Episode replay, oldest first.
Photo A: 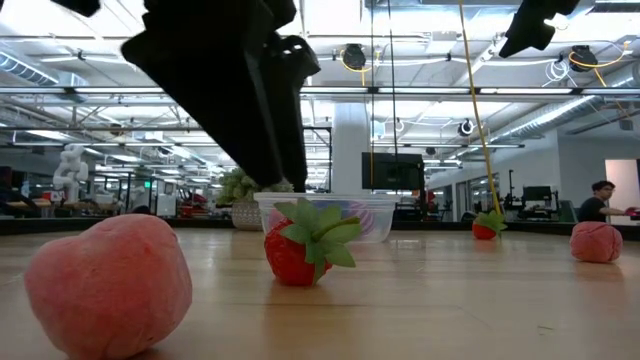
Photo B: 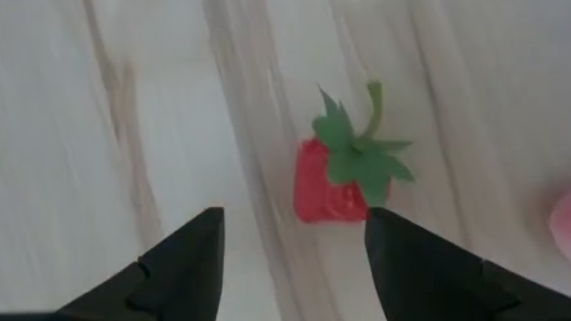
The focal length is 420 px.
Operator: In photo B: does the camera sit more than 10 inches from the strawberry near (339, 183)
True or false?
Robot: False.
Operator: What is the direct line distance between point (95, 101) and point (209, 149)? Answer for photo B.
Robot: 2.0 inches.
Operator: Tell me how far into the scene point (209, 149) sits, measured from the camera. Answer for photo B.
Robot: 6.3 inches.
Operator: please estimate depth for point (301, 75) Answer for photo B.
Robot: 6.1 inches.
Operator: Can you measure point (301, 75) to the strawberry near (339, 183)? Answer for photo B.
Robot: 1.7 inches.
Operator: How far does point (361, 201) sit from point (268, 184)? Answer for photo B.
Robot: 1.4 inches.
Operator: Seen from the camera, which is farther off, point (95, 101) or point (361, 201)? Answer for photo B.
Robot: Point (95, 101).
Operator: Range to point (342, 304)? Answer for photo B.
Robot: 6.0 inches.
